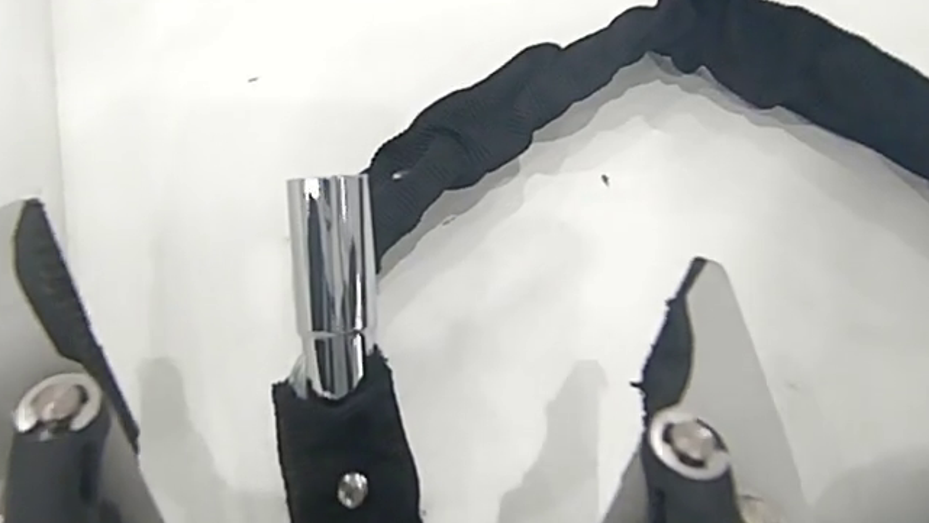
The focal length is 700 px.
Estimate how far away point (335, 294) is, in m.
0.126
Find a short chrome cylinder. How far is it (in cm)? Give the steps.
Location: (331, 254)
Edges: (331, 176), (335, 399)
Apparent span = √((335 - 331)² + (399 - 176)²) = 223 px
Actual span ≈ 4.1 cm
Depth = focal length · actual span / apparent span = 700 · 4.1 / 223 = 12.9 cm
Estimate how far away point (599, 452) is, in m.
0.170
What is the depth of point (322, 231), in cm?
12.5
